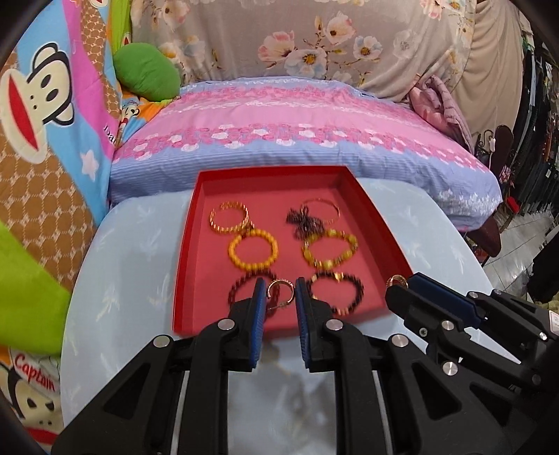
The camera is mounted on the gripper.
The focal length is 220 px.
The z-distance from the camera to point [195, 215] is 27.2 centimetres.
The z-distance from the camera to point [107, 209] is 34.2 centimetres.
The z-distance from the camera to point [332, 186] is 36.5 centimetres.
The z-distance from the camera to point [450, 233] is 31.0 centimetres.
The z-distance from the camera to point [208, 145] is 38.9 centimetres.
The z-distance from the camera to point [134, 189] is 36.5 centimetres.
